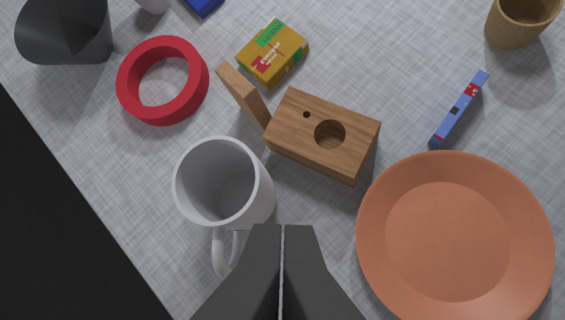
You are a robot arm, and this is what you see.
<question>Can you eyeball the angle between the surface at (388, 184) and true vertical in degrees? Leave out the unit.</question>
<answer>61</answer>
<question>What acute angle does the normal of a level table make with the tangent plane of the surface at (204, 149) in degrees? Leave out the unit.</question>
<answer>0</answer>
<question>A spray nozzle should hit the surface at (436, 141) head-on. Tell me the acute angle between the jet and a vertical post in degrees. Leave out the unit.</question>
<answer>89</answer>
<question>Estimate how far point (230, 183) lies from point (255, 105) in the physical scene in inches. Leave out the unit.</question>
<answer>4</answer>
